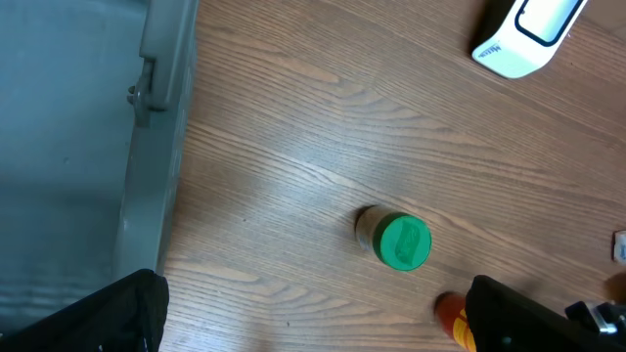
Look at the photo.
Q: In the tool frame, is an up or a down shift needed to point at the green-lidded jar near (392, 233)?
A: It's down.
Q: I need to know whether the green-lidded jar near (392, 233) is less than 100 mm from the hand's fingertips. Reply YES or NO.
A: NO
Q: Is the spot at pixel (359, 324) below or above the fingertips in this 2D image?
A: The spot at pixel (359, 324) appears below the fingertips in the 2D image.
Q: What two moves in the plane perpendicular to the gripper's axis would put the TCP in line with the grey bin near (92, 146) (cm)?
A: It's 25.4 cm to the left and 5.4 cm down in the gripper's frame.
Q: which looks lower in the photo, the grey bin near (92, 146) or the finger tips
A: The finger tips are lower in the photo.
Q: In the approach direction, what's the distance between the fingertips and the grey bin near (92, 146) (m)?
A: 0.267 m in the pointing direction.
